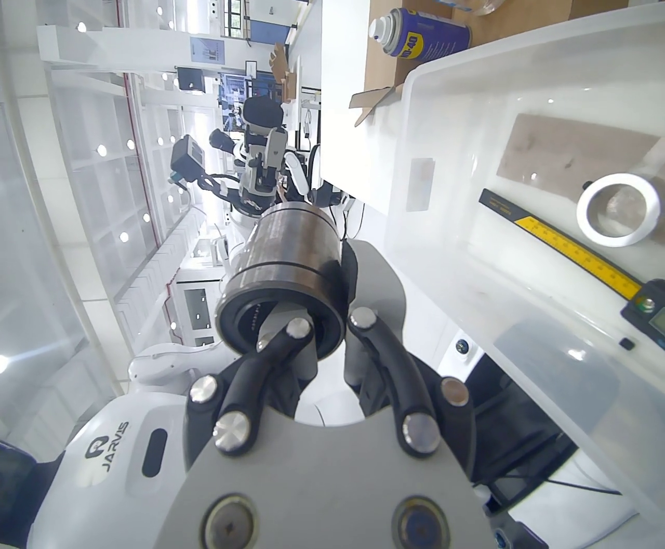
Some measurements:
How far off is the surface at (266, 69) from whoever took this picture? About 5.18 m
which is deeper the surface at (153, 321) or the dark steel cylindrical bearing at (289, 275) The surface at (153, 321)
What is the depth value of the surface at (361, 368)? About 0.09 m
